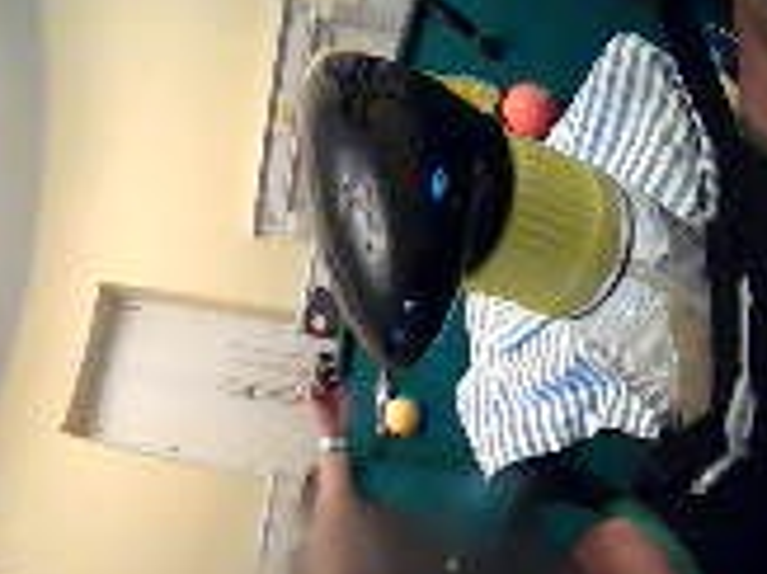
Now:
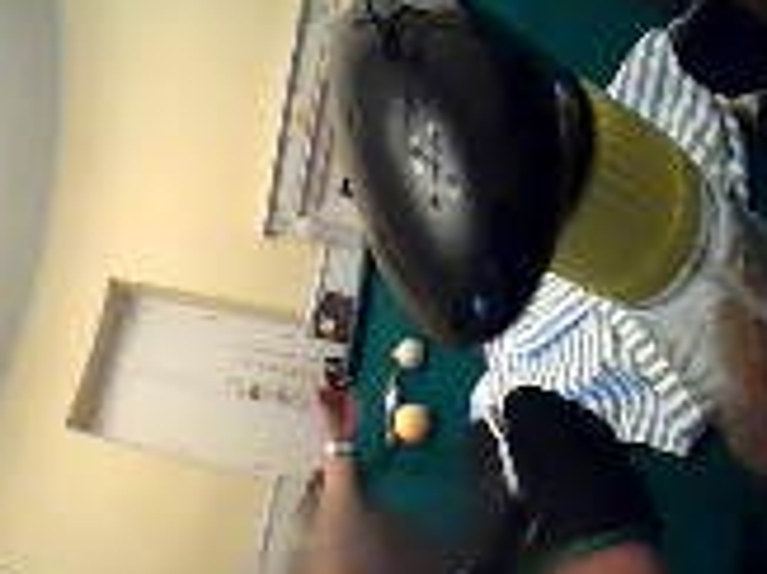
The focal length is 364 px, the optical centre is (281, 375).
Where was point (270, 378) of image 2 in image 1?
[264, 377]
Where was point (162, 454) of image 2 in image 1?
[159, 455]
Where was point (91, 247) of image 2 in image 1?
[82, 250]
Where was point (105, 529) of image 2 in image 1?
[105, 532]
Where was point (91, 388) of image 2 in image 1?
[86, 392]
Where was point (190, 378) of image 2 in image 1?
[184, 379]
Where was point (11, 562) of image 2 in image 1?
[13, 568]
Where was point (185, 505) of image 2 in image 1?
[184, 505]
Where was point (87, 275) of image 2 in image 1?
[77, 279]
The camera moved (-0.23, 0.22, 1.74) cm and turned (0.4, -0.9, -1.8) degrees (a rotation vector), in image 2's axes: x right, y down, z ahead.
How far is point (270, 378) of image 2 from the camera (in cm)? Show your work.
In image 1: (264, 377)
Lens distortion: small
With the camera's turn undone = (264, 377) rotated by (-0.4, 0.9, 1.8) degrees = (270, 379)
Shift in y = 379 - 378 = 1 px, too small to triangulate
Estimated depth ≈ 319.9 cm
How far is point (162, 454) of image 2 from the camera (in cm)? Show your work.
In image 1: (159, 455)
Lens distortion: small
With the camera's turn undone = (159, 455) rotated by (-0.4, 0.9, 1.8) degrees = (163, 453)
Shift in x = 163 - 162 = 1 px, too small to triangulate
Estimated depth ≈ 285.9 cm
